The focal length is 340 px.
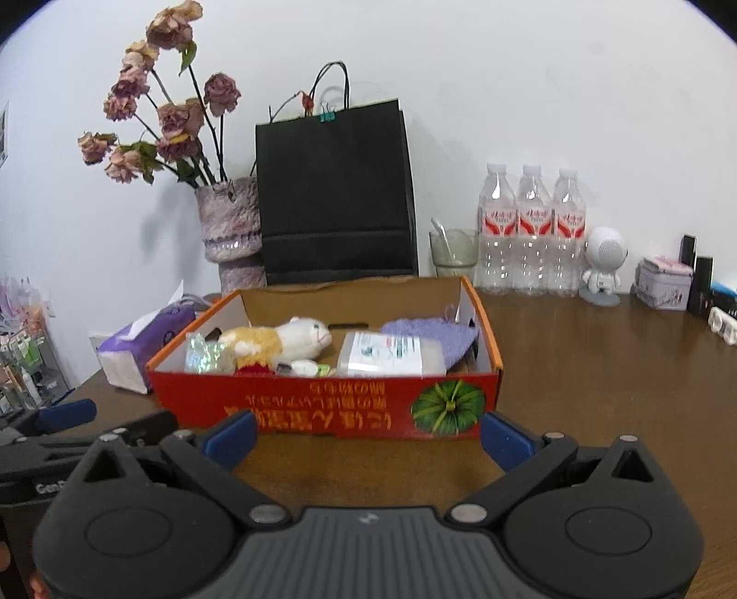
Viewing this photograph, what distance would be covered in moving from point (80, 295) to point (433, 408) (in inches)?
53.00

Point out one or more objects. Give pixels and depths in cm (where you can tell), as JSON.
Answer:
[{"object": "purple tissue box", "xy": [143, 341], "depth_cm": 35.9}, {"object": "glass", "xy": [454, 254]}, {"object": "black paper bag", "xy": [334, 194], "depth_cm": 49.8}, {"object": "plush toy", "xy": [286, 343], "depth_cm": 36.4}, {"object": "shiny packet", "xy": [205, 355], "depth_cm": 30.8}, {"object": "white wipes pack", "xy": [392, 353], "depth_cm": 26.8}]

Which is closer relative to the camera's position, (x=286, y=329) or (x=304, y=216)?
(x=286, y=329)

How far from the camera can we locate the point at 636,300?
0.50m

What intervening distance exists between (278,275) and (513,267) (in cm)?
40.1

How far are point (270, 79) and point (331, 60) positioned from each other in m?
0.13

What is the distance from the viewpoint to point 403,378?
0.25m

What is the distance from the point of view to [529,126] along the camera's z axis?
0.46 m

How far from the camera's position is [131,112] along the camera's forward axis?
41.7 cm

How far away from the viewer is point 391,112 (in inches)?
16.31

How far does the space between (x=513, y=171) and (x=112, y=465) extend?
627 millimetres

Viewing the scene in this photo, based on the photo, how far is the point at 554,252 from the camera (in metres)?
0.51

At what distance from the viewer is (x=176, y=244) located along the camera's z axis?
73.9cm

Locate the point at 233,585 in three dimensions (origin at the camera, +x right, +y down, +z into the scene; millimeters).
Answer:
(-19, 36, 36)

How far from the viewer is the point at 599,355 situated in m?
0.36

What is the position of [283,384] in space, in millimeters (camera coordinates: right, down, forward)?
(-69, 41, 263)

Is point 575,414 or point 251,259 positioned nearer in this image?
point 575,414

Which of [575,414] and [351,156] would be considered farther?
[351,156]
